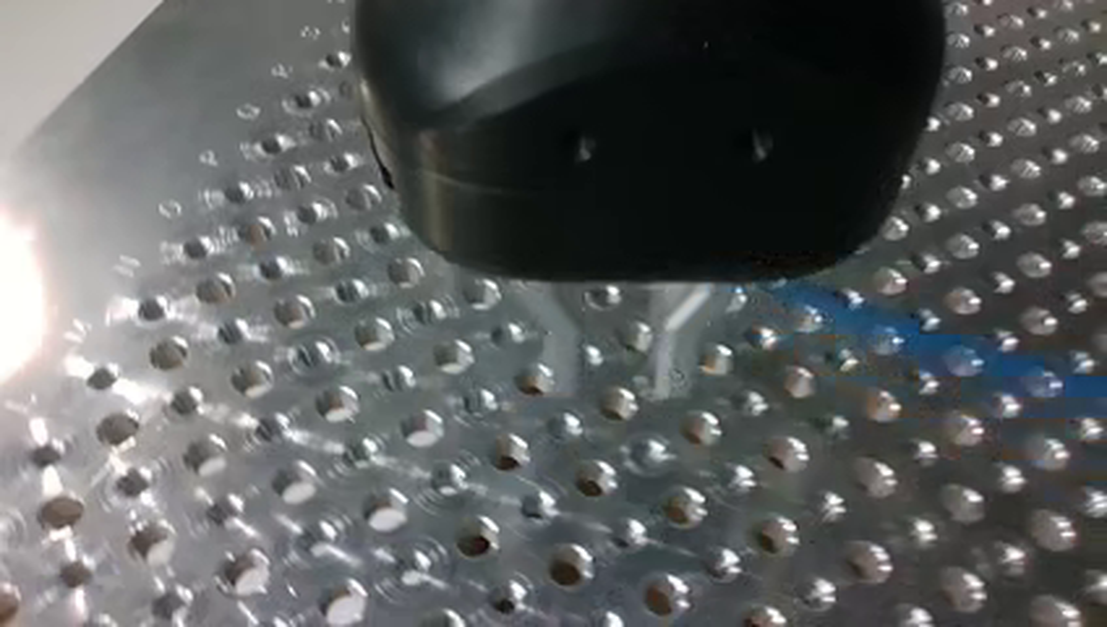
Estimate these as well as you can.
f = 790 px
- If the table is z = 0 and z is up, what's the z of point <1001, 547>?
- 0.0 centimeters
